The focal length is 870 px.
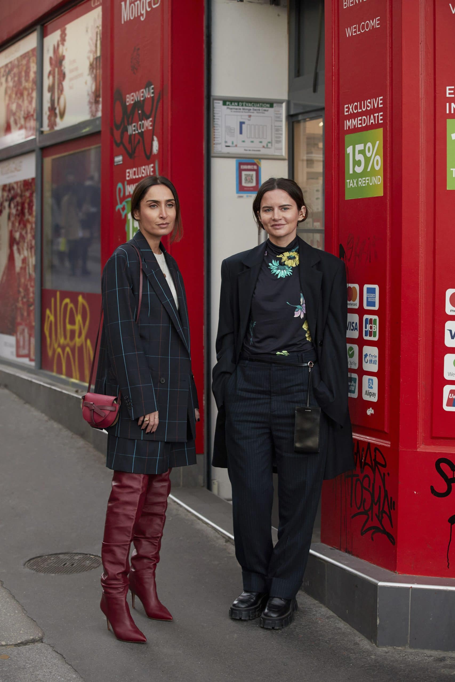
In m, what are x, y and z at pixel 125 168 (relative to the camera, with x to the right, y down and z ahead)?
(-0.80, -1.35, 6.80)

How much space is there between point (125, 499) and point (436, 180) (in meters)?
1.89

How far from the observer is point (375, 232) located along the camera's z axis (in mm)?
3877

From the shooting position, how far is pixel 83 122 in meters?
7.74

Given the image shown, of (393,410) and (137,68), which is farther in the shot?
(137,68)

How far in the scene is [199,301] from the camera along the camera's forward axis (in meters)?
6.07

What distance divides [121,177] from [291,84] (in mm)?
1589

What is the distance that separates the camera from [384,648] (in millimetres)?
3678

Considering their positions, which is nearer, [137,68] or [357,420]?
[357,420]

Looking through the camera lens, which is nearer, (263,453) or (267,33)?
(263,453)

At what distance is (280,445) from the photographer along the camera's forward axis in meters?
3.93

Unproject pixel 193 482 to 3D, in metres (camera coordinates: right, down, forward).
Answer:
(-0.24, 1.00, 6.13)

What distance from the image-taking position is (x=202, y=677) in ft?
11.2

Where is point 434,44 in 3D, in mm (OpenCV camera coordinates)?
(870, -1248, 3656)

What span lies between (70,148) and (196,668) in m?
5.69

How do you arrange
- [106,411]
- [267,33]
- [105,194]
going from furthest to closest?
[105,194]
[267,33]
[106,411]

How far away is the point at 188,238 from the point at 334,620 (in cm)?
293

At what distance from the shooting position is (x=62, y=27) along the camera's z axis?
27.1 feet

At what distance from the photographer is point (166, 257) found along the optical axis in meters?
3.95

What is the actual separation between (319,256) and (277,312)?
312mm

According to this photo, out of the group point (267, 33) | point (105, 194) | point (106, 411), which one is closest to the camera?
point (106, 411)

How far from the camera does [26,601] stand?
4141 millimetres

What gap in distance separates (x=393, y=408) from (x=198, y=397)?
2057mm
